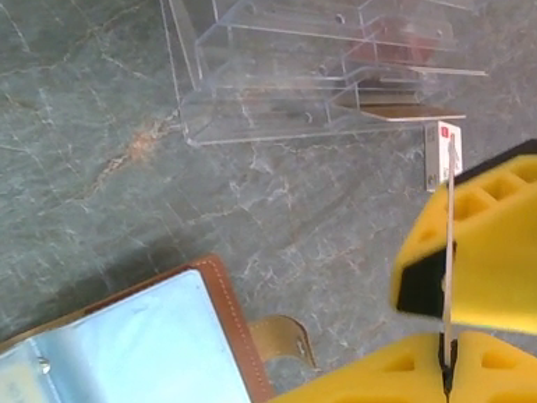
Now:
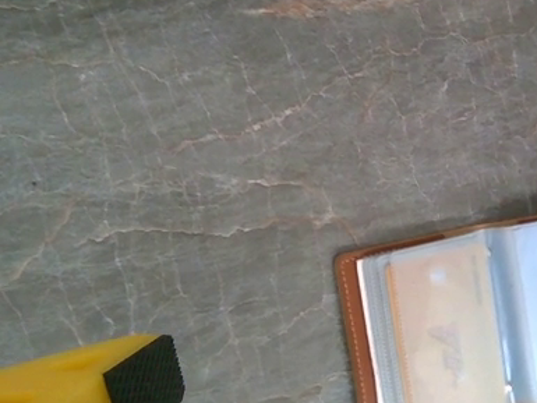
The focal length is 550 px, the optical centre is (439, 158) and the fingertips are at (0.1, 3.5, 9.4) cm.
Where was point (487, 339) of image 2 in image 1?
out of view
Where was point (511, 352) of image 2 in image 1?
out of view
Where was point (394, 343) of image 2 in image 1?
out of view
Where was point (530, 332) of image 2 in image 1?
out of view
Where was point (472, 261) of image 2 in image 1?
[11, 391]
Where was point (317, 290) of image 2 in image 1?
out of view
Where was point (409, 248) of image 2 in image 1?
out of view
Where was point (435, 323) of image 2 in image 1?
out of view
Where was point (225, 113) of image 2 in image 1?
out of view
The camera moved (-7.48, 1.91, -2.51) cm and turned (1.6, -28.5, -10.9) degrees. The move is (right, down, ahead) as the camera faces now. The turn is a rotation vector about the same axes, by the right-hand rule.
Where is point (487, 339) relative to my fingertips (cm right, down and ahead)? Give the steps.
In image 1: out of view, so can't triangulate
Depth ≈ 28.0 cm
Right of the camera = (x - centre x) × depth / focal length = (487 - 439) × 28.0 / 550 = 2.4 cm
Down from the camera = (y - centre y) × depth / focal length = (339 - 158) × 28.0 / 550 = 9.2 cm
From the fingertips = (right, down, depth) - fingertips = (2.4, 9.2, 28.0) - (0.1, 3.5, 9.4) = (2.3, 5.7, 18.6) cm
Would the fingertips close on that exact spot? no
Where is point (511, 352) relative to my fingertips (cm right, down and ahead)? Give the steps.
In image 1: out of view, so can't triangulate
Depth ≈ 29.1 cm
Right of the camera = (x - centre x) × depth / focal length = (511 - 439) × 29.1 / 550 = 3.8 cm
Down from the camera = (y - centre y) × depth / focal length = (352 - 158) × 29.1 / 550 = 10.3 cm
From the fingertips = (right, down, depth) - fingertips = (3.8, 10.3, 29.1) - (0.1, 3.5, 9.4) = (3.7, 6.8, 19.7) cm
Would the fingertips close on that exact spot? no
